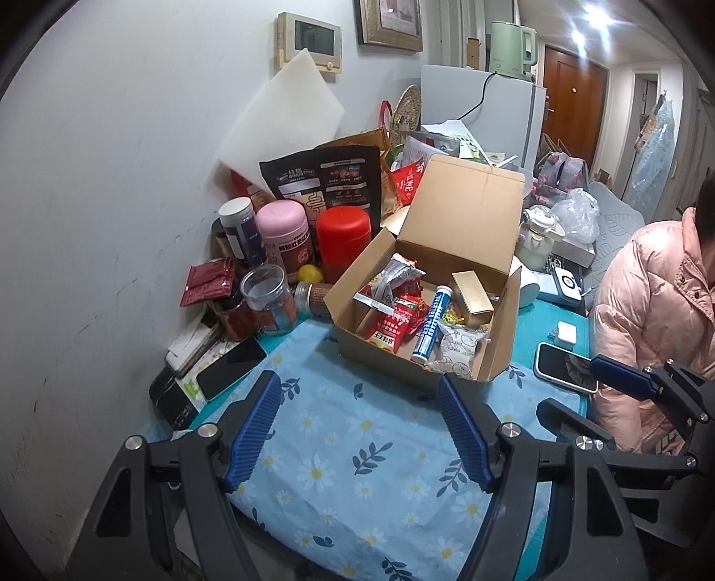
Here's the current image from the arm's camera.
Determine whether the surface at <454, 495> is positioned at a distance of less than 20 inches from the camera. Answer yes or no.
yes
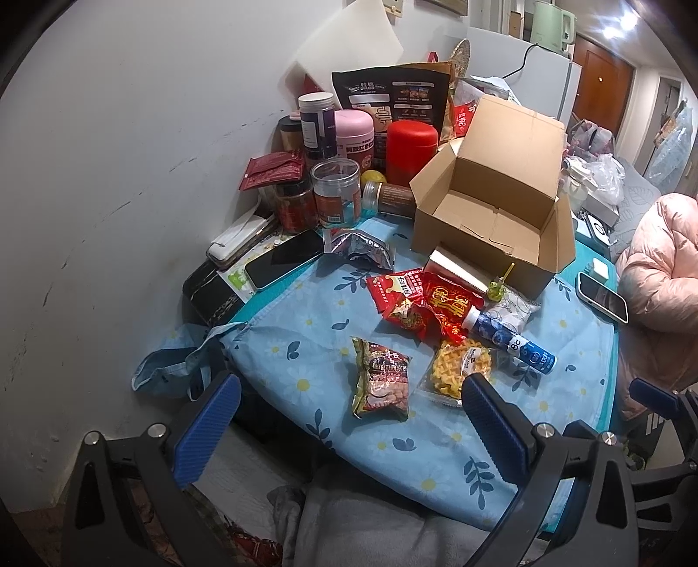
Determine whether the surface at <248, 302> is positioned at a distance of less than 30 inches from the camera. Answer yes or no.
yes
